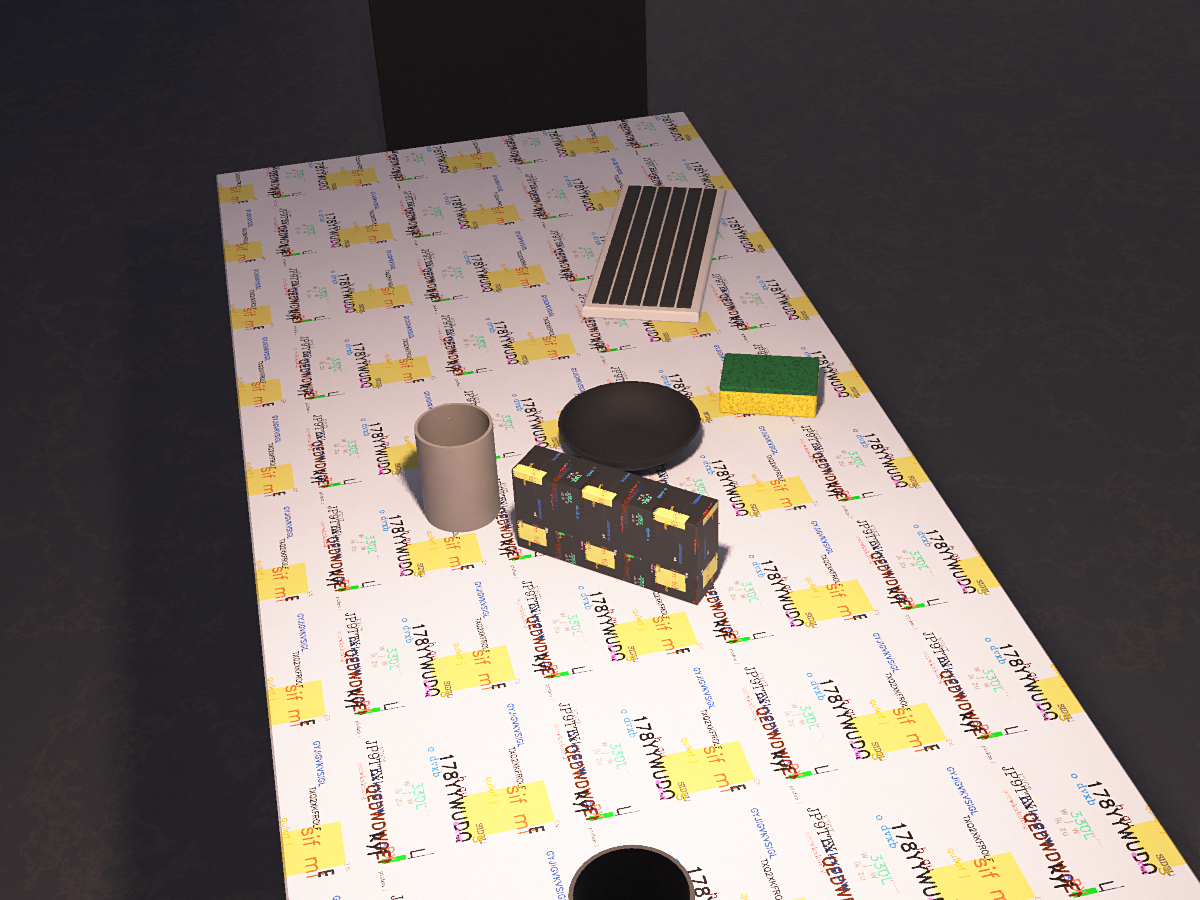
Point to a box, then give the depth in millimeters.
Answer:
(617, 523), 1413 millimeters

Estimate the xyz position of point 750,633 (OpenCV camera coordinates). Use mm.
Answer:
(129, 157, 1389)

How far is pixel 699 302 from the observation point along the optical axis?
1.81m

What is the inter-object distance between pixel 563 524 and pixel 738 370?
31.0 centimetres

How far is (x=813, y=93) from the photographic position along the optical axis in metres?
4.05

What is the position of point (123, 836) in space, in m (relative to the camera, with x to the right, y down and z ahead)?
(-0.644, 0.522, 2.193)

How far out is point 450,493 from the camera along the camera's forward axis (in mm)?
1488

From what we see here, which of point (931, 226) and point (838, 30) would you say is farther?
point (838, 30)

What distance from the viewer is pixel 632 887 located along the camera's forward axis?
109.0 cm

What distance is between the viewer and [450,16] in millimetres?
3384

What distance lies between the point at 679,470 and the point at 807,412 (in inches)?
6.12

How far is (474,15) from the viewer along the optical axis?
11.137 ft

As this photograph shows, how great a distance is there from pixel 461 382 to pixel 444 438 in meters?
0.20

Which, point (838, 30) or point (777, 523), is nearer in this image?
point (777, 523)

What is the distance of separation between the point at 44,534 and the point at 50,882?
2.506 feet

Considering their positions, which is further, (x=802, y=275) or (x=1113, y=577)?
(x=802, y=275)

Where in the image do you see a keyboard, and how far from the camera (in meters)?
[656, 254], 1.893 meters

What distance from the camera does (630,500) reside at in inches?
55.07

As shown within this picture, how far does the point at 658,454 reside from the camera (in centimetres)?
159.5
